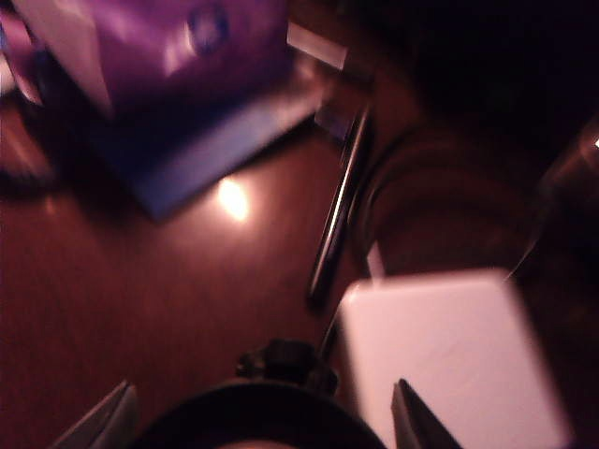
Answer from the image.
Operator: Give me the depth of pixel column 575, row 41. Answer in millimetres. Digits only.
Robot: 294
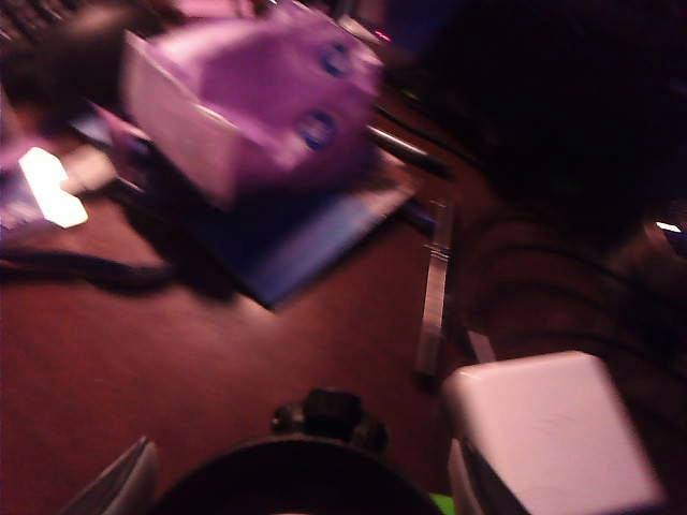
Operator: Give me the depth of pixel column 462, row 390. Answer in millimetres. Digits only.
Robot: 251
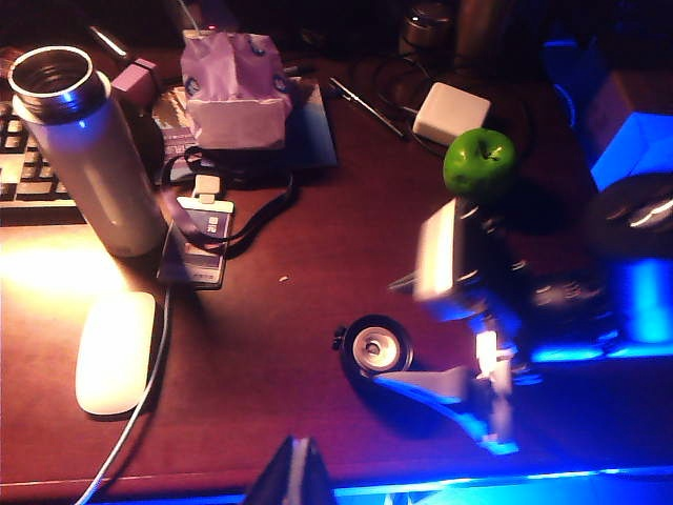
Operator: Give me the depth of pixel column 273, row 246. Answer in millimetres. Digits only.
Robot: 507
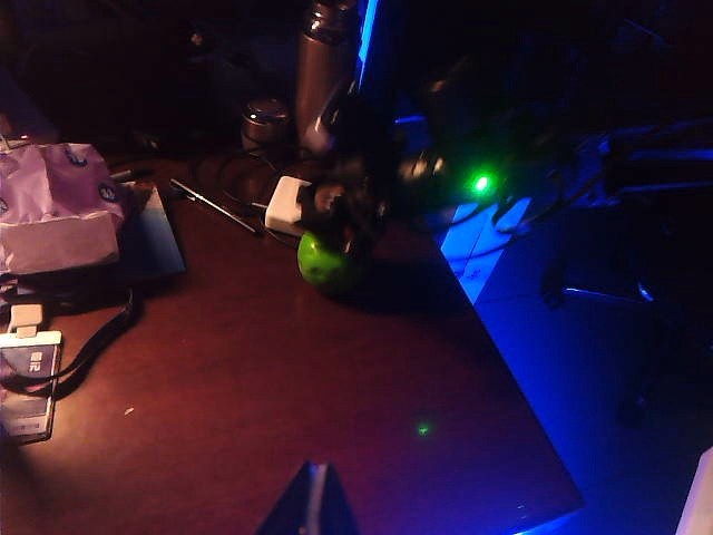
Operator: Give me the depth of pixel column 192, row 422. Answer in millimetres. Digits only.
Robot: 457
